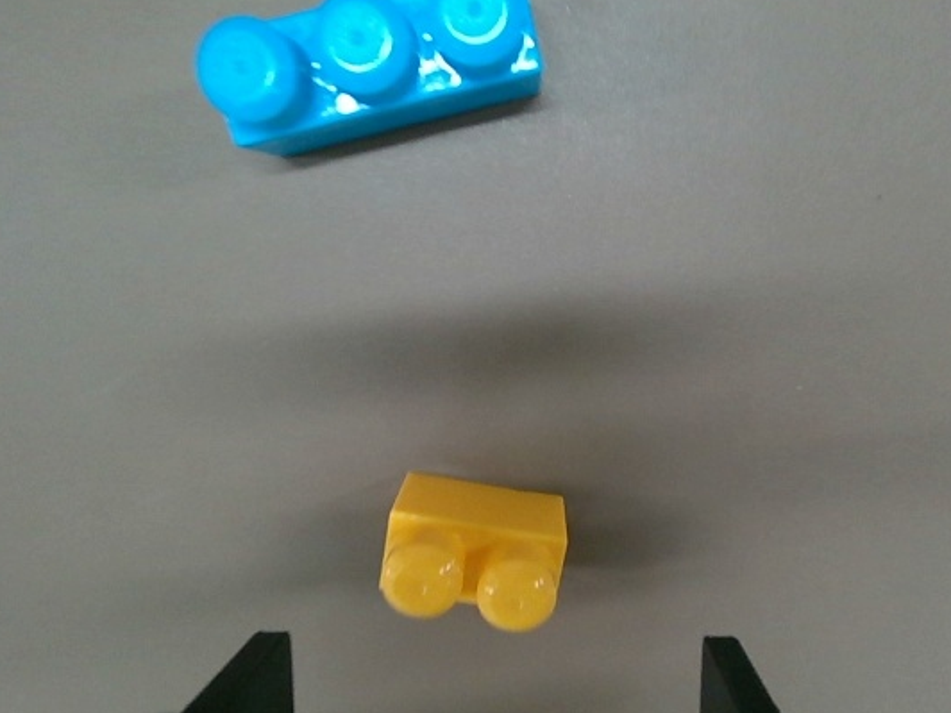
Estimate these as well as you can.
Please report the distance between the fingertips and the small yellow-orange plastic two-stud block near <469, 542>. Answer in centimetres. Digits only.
7.8
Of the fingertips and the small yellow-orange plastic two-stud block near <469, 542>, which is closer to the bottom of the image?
the fingertips
